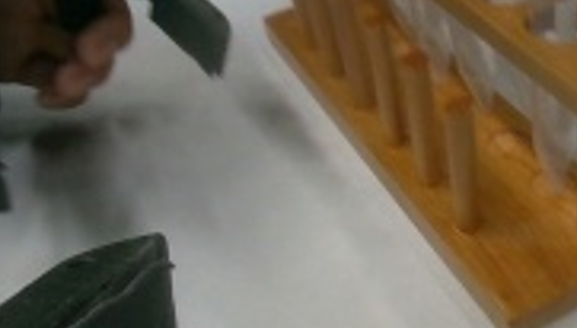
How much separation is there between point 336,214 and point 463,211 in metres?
0.066

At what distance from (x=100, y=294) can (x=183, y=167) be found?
0.267 meters

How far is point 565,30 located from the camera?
20.9cm

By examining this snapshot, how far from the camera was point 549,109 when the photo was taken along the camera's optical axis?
0.753ft

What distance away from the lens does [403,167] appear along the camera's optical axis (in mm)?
285

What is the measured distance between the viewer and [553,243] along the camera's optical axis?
0.774 feet

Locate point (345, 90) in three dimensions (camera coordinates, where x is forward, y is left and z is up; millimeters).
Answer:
(333, -28, 34)

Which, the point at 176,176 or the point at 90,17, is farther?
the point at 176,176

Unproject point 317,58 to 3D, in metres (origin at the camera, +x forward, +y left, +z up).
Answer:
(0.357, -0.016, 0.052)

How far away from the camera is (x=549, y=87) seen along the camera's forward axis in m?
0.201

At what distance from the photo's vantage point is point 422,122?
253 mm

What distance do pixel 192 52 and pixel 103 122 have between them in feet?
0.322

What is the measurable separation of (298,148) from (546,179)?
0.403ft

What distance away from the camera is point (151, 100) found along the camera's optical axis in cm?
38.9

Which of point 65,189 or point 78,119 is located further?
point 78,119

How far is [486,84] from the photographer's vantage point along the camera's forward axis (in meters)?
0.299

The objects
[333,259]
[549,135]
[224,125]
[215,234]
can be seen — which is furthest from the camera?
[224,125]

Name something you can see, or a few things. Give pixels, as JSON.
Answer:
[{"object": "rack", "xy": [486, 144]}]
